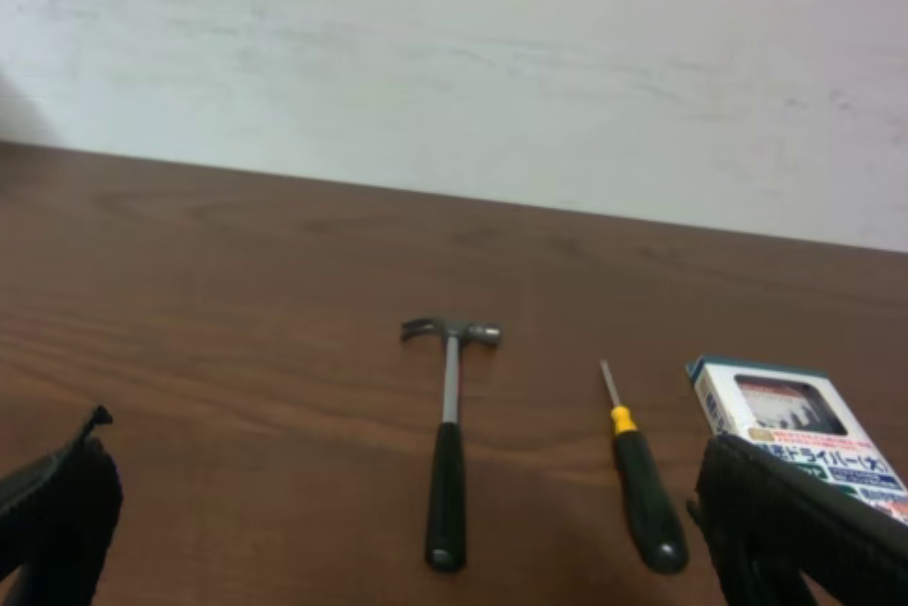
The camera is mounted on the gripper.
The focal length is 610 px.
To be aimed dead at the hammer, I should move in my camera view down.
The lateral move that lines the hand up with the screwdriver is five inches to the right.
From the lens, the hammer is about eleven inches away.
